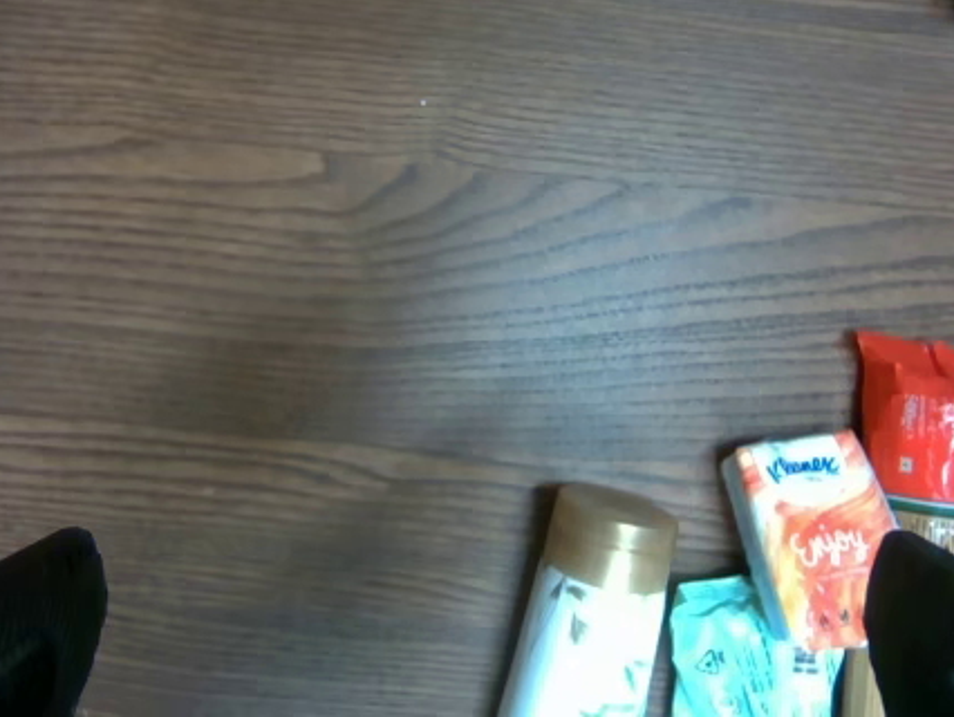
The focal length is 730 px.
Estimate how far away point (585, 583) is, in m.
0.261
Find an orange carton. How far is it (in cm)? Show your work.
Location: (809, 500)
Opposite edges: (792, 440), (851, 647)
Apparent size = sqrt((851 - 792)^2 + (647 - 440)^2) = 215 px
Real size ≈ 7.6 cm
Distance = focal length * real size / apparent size = 730 * 7.6 / 215 = 25.8 cm
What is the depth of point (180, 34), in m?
0.313
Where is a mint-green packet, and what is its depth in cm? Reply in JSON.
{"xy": [749, 675], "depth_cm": 27.9}
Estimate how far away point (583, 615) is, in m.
0.260
